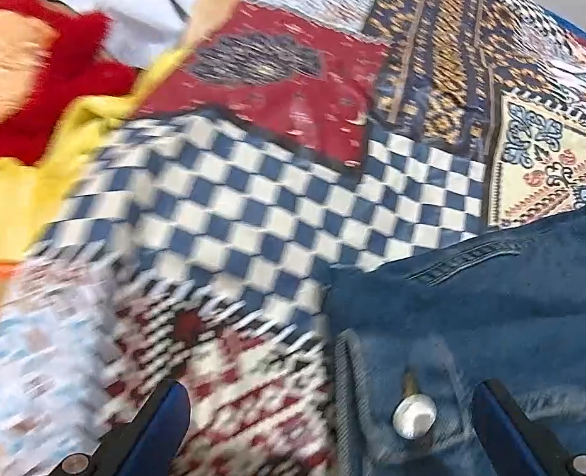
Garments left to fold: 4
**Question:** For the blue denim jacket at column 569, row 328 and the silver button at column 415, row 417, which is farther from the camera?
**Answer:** blue denim jacket

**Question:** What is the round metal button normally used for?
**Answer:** It is normally used to fasten parts of a garment together.

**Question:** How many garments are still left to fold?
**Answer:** There are 4 garments left to fold.

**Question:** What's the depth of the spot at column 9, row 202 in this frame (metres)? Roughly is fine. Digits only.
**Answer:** 0.17

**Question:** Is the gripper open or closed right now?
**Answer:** The gripper is open, with its two fingertips well apart.

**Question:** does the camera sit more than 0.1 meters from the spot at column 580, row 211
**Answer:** yes

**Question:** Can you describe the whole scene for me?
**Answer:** A piece of blue denim clothing lies on a patchwork-style fabric with checks and ornate patterns. Red and yellow soft-looking items are at the upper left, and two dark gripper fingertips show at the bottom of the view.

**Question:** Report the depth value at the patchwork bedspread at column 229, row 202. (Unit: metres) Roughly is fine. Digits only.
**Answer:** 0.20

